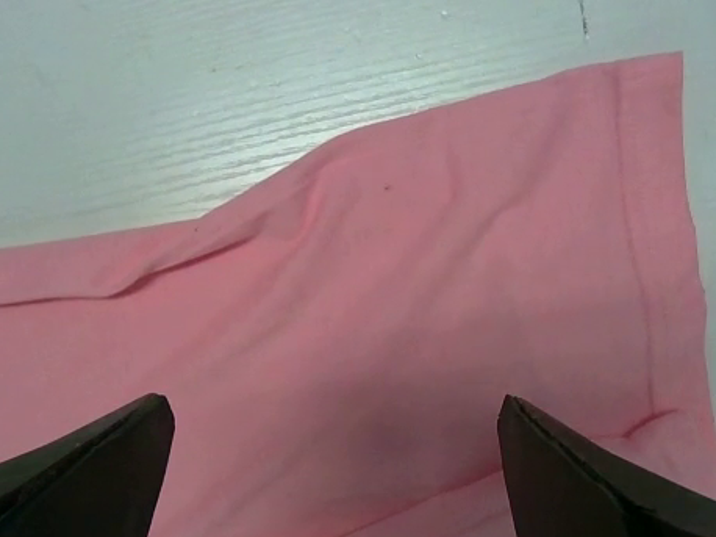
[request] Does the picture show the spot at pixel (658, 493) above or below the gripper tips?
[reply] below
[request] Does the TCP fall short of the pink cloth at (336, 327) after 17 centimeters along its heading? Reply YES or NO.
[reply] NO
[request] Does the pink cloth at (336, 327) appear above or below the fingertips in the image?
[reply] above
